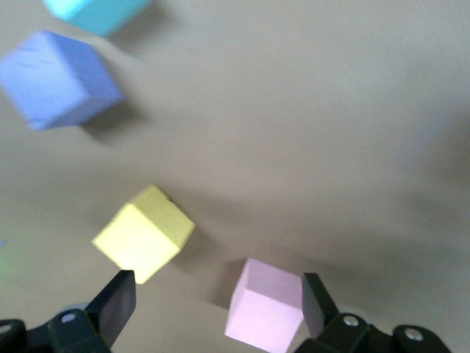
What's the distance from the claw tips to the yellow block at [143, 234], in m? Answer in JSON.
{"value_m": 0.120}
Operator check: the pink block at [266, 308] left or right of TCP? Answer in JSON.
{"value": "right"}
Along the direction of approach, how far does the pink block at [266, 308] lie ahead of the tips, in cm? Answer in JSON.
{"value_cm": 9.2}
